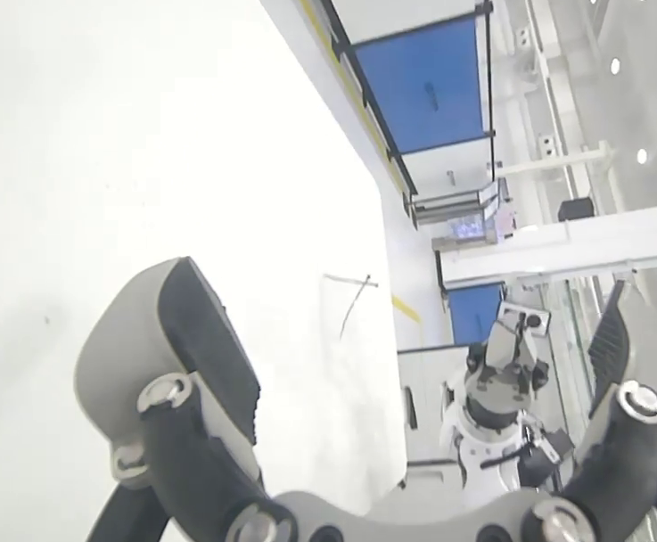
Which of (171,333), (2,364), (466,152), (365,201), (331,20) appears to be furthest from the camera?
(466,152)

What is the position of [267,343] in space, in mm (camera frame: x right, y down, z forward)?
(-54, 68, 401)

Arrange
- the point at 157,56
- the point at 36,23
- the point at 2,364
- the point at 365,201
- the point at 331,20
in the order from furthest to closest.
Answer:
the point at 331,20, the point at 365,201, the point at 157,56, the point at 36,23, the point at 2,364

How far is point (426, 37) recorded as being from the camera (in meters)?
2.354

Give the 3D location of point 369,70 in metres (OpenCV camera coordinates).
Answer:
(0.265, -1.299, 2.629)

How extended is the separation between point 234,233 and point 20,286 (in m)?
0.179

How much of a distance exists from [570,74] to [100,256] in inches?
217.97

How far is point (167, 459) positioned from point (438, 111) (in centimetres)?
327.5

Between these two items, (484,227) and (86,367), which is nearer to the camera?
(86,367)

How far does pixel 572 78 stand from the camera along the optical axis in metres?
4.335

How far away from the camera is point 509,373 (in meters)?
0.399

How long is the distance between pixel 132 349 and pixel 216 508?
39 mm

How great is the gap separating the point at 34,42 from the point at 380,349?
648 mm

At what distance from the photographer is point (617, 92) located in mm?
3956

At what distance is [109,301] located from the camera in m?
0.251

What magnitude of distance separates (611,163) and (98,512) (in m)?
5.317

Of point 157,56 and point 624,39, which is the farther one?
point 624,39

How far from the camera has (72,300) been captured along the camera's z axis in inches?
9.11

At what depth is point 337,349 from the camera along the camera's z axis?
0.564 metres

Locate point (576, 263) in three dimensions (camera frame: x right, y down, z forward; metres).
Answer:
(1.964, -0.058, 2.971)

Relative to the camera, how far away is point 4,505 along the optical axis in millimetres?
188

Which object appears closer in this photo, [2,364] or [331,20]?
[2,364]

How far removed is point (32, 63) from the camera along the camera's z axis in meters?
0.226
